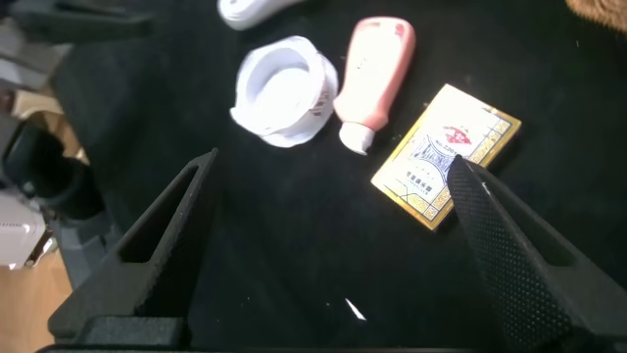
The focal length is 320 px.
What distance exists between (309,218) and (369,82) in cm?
13.0

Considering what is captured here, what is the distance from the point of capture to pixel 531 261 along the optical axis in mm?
82

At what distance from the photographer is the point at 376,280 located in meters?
0.26

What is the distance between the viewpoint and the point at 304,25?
0.34m

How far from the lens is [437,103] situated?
9.48 inches

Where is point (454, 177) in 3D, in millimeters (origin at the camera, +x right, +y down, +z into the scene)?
(58, -1, 129)

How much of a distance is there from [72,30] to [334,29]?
0.22m

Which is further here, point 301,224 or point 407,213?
point 301,224

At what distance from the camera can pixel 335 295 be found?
270mm

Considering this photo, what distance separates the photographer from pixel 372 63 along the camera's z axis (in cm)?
25.9

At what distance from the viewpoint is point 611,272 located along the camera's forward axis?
18.8 centimetres

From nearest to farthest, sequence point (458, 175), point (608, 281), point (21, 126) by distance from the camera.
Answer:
point (608, 281)
point (458, 175)
point (21, 126)

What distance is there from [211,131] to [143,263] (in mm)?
319

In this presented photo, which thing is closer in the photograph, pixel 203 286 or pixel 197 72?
pixel 203 286

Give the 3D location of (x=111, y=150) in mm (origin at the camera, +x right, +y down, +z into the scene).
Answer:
(-299, -44, 472)

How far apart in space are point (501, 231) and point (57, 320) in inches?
4.52

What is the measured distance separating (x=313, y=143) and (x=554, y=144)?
0.19 metres

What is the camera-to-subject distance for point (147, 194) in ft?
1.36

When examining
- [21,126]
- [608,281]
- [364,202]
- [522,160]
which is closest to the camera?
[608,281]

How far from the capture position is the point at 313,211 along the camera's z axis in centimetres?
29.5

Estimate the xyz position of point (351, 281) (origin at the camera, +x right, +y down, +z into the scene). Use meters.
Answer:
(0.033, 0.085, 0.266)

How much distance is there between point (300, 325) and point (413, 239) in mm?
126

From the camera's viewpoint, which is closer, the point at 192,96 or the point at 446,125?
the point at 446,125
